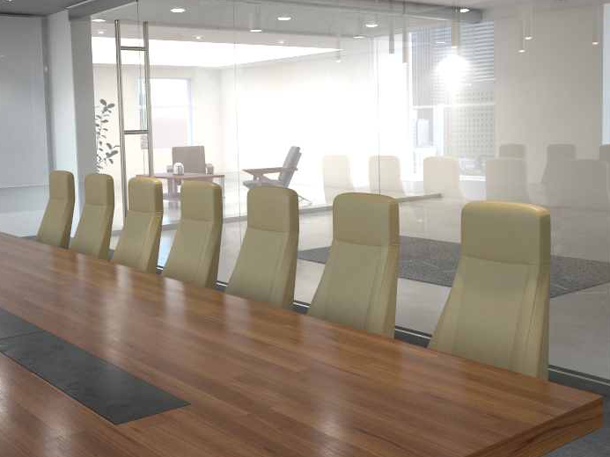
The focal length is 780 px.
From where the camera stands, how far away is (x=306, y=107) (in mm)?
7024

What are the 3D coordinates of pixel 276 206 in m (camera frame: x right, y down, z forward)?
(-0.17, -0.13, 4.60)

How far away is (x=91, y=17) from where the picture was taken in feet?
33.4

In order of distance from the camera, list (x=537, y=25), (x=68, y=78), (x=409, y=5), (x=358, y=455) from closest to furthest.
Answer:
(x=358, y=455) → (x=537, y=25) → (x=409, y=5) → (x=68, y=78)

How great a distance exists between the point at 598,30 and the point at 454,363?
2897 mm

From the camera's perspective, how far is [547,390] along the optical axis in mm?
2591

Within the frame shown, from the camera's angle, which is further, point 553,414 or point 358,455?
point 553,414

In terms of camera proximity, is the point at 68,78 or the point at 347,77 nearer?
the point at 347,77

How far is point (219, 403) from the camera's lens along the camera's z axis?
8.22 feet

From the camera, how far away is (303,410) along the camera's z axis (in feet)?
7.99

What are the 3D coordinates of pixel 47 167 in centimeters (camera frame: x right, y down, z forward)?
(-387, -92, 1151)

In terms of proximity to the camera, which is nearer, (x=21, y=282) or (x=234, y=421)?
(x=234, y=421)

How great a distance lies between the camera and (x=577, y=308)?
5183 mm

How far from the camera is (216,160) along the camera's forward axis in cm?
822

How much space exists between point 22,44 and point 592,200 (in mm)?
8855

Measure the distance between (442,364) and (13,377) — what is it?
1.55 metres

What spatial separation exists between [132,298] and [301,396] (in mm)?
1743

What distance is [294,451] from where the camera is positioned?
2142 millimetres

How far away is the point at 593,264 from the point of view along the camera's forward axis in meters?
5.06

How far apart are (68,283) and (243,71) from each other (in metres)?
3.82

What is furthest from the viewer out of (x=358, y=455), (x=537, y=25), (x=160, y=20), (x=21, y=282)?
(x=160, y=20)

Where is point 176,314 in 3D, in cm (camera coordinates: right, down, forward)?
(-61, 41, 369)

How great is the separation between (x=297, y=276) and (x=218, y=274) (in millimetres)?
1356
